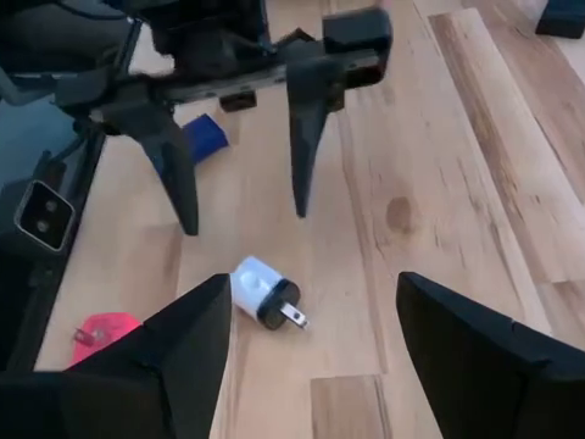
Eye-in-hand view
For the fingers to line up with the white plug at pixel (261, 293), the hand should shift 2.4 cm to the left.
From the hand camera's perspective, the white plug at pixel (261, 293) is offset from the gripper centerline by 6.1 cm down.
